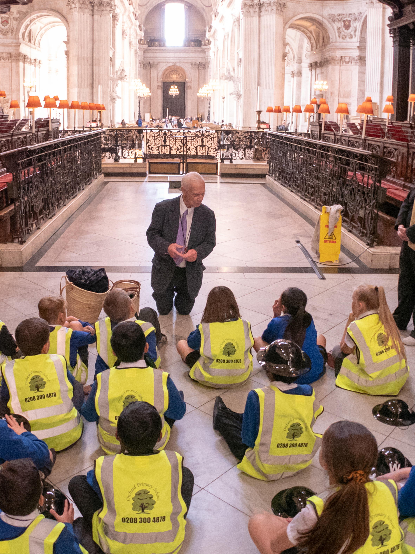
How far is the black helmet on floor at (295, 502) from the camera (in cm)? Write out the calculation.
Opposite edges: (276, 515), (305, 486)
Actual span: about 19.7 cm
Span in the image = sqrt((305 - 276)^2 + (515 - 486)^2) = 41 px
Focal length: about 640 px
Depth = focal length * actual span / span in the image = 640 * 19.7 / 41 = 307.5 cm
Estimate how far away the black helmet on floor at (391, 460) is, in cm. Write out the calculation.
Opposite edges: (374, 472), (410, 461)
Actual span: about 20.0 cm
Span in the image = sqrt((410 - 374)^2 + (472 - 461)^2) = 38 px
Depth = focal length * actual span / span in the image = 640 * 20.0 / 38 = 336.8 cm
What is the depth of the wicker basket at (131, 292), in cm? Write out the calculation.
Opposite edges: (135, 280), (135, 313)
Actual span: about 30.7 cm
Span in the image = 313 - 280 = 33 px
Depth = focal length * actual span / span in the image = 640 * 30.7 / 33 = 595.4 cm
